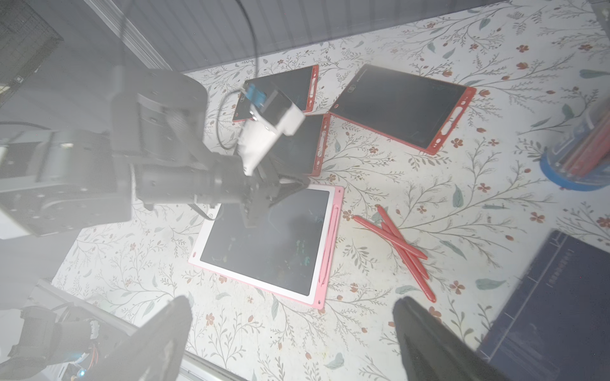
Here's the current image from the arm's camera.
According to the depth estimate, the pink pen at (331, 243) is 345 millimetres from the camera.
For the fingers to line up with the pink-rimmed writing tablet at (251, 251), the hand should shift 83 millimetres to the left.
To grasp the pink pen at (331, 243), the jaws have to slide right.
